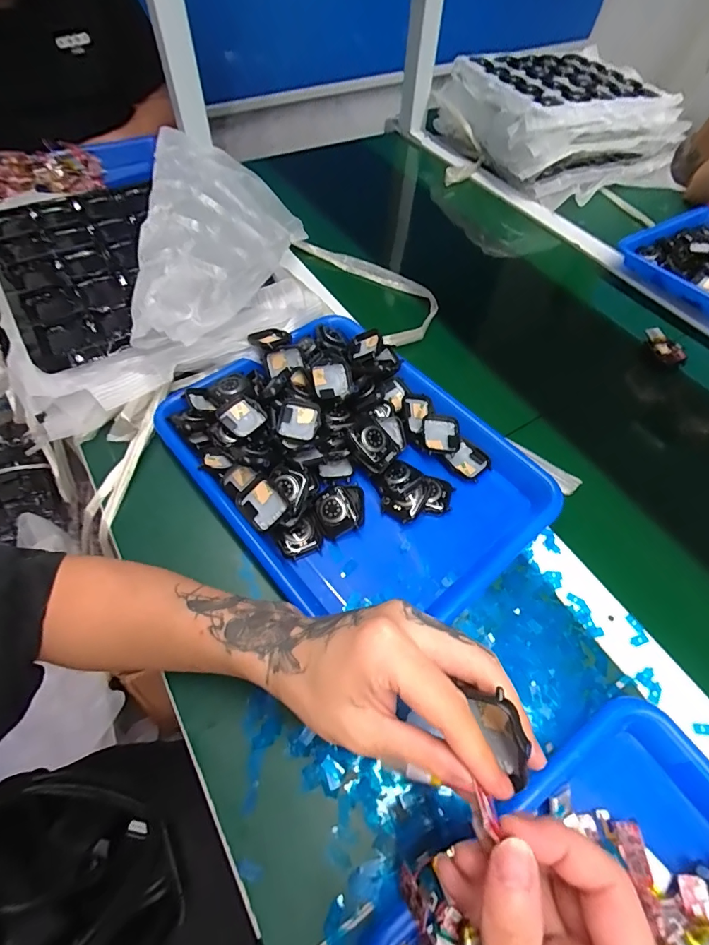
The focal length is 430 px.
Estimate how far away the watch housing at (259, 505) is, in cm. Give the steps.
Opposite edges: (249, 489), (278, 522)
True size ~ 3.7 cm
Size in pixels = sqrt((278 - 249)**2 + (522 - 489)**2) = 44 px
Depth = focal length * true size / size in pixels = 430 * 3.7 / 44 = 36.2 cm
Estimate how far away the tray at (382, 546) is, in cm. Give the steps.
Opposite edges: (197, 487), (559, 487)
True size ~ 35.0 cm
Size in pixels = 559 - 197 = 362 px
Depth = focal length * true size / size in pixels = 430 * 35.0 / 362 = 41.6 cm
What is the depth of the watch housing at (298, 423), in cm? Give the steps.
Opposite edges: (276, 422), (320, 421)
True size ~ 4.2 cm
Size in pixels = sqrt((320 - 276)**2 + (422 - 421)**2) = 44 px
Depth = focal length * true size / size in pixels = 430 * 4.2 / 44 = 41.0 cm
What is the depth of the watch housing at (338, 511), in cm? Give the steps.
Opposite edges: (334, 485), (334, 539)
True size ~ 4.9 cm
Size in pixels = 539 - 485 = 54 px
Depth = focal length * true size / size in pixels = 430 * 4.9 / 54 = 39.0 cm
